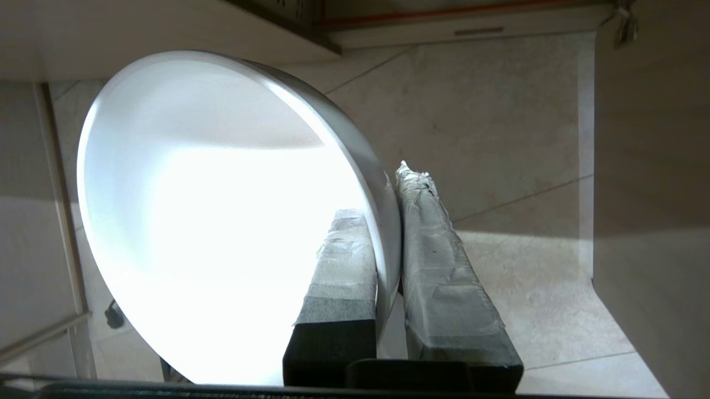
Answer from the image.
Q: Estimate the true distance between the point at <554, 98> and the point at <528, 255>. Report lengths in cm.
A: 29.2 cm
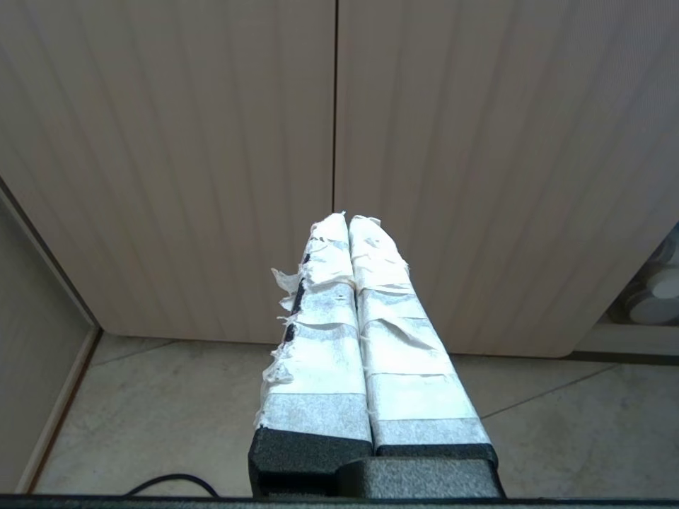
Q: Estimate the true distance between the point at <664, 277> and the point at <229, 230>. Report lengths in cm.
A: 69.2 cm
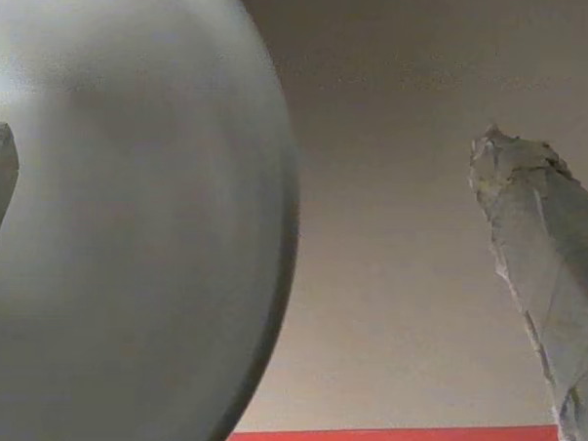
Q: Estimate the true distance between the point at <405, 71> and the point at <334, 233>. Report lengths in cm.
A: 4.5 cm
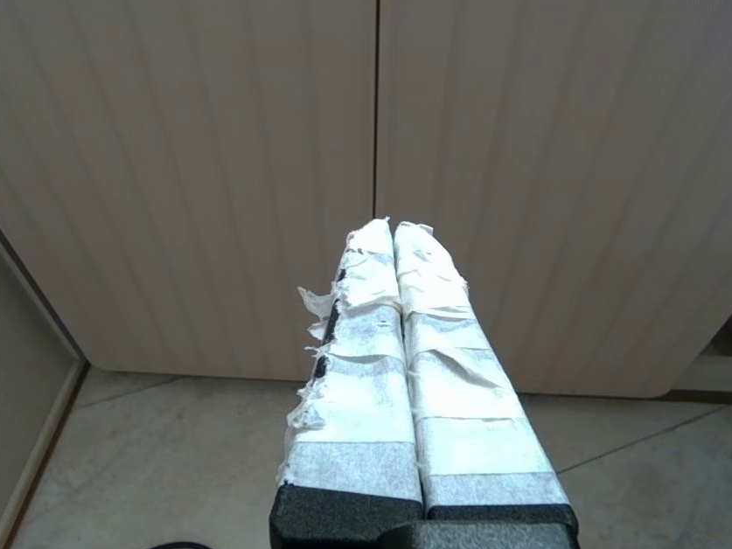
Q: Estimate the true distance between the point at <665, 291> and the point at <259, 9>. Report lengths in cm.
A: 52.7 cm
